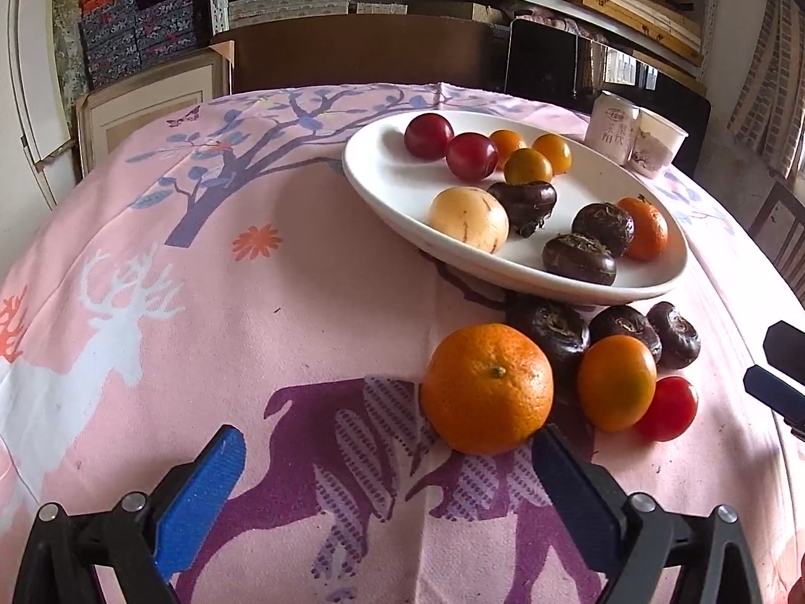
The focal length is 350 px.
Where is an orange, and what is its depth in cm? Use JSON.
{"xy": [487, 382], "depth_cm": 10.3}
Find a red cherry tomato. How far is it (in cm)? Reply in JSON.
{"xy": [427, 135], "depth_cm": 24.2}
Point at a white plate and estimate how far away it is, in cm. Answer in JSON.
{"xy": [396, 184], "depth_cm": 23.0}
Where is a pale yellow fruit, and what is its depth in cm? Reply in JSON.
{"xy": [469, 215], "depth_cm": 15.6}
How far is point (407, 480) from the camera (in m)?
0.12
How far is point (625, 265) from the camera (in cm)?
18.8
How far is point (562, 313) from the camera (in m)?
0.15
